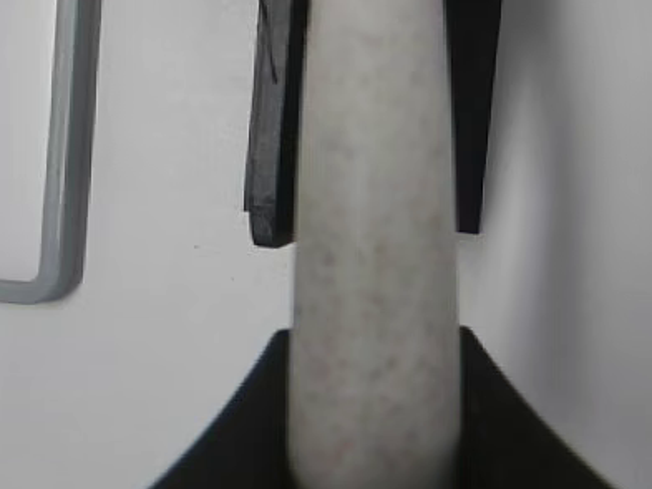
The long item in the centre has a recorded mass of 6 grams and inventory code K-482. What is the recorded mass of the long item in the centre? 6 grams
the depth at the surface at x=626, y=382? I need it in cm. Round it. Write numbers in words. Twenty-six centimetres
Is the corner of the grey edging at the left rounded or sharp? The corner of the grey edging is rounded.
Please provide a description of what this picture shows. A long, pale, speckled object extends down the middle of the view between dark gripper fingers, with black pieces behind it and a grey rounded edge at the left on a white surface.
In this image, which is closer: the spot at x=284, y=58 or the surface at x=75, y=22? The spot at x=284, y=58
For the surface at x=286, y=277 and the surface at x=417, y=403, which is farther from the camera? The surface at x=286, y=277
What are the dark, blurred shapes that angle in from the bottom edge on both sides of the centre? Most likely the gripper's fingers
